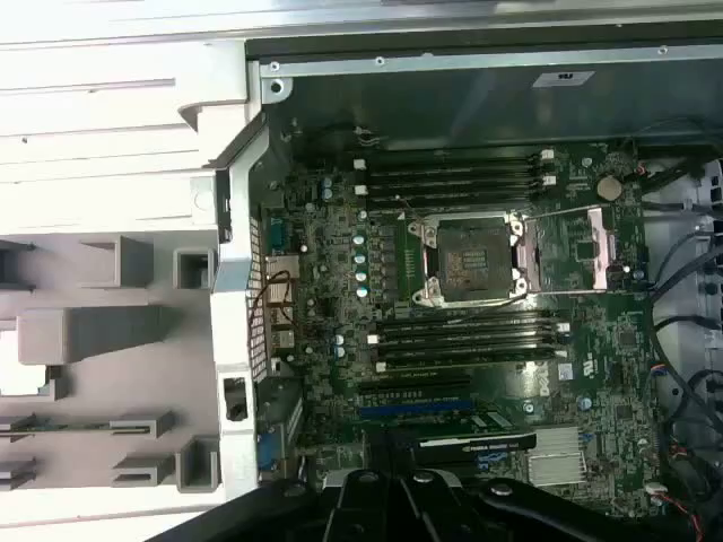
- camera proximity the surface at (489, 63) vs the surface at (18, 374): the surface at (489, 63)
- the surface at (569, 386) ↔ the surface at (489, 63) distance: 262 mm
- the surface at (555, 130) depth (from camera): 338 mm
